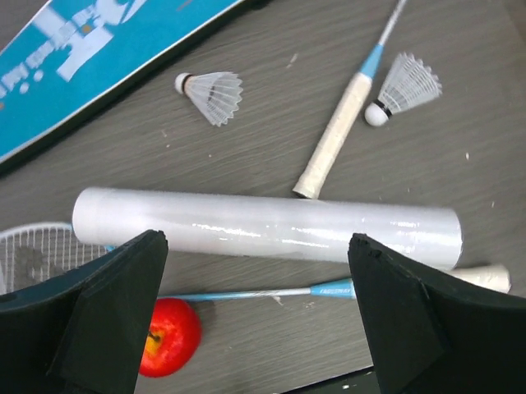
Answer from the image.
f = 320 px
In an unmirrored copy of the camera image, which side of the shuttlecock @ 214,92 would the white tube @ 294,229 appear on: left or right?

right

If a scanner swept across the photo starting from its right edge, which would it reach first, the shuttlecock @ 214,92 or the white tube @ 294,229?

the white tube

